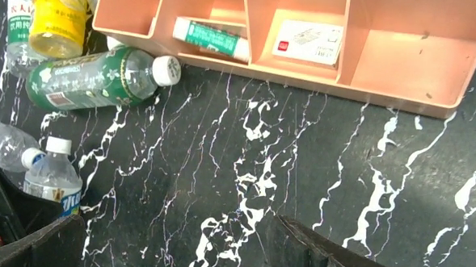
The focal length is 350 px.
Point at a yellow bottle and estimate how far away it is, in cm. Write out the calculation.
Location: (59, 22)
Endpoints: (33, 16), (85, 23)
Size in the image = sqrt((85 - 33)**2 + (23 - 16)**2) = 52 px
True size ~ 6.4 cm
Depth = focal length * true size / size in the image = 350 * 6.4 / 52 = 43.1 cm
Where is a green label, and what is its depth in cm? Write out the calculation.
Location: (214, 39)
Endpoints: (187, 31), (235, 47)
Size in the image = sqrt((235 - 187)**2 + (47 - 31)**2) = 51 px
True size ~ 4.7 cm
Depth = focal length * true size / size in the image = 350 * 4.7 / 51 = 32.3 cm
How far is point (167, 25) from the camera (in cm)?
32.3
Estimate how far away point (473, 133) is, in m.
0.263
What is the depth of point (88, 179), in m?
0.483
